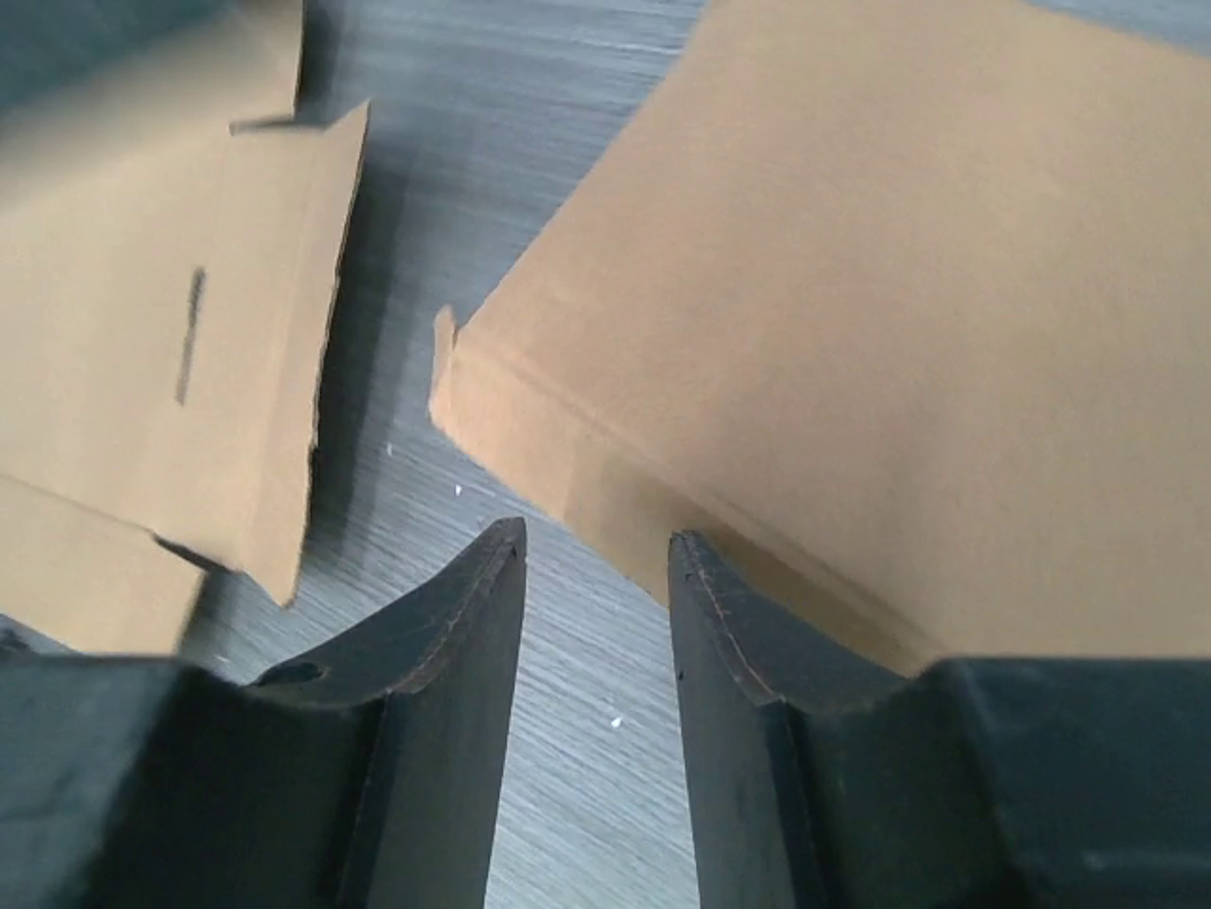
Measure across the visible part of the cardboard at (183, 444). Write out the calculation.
Actual size: about 22.4 cm
Edge pixels: (183, 120), (183, 625)
Apparent size = 625 - 120 = 505 px
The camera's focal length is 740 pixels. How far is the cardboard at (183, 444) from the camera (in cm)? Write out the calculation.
Distance from the camera = focal length * actual size / apparent size = 740 * 22.4 / 505 = 32.8 cm
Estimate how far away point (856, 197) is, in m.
0.170
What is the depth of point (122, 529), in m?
0.336
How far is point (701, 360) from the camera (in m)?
0.163
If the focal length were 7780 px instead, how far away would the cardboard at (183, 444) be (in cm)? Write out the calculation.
Distance from the camera = focal length * actual size / apparent size = 7780 * 22.4 / 505 = 345.1 cm
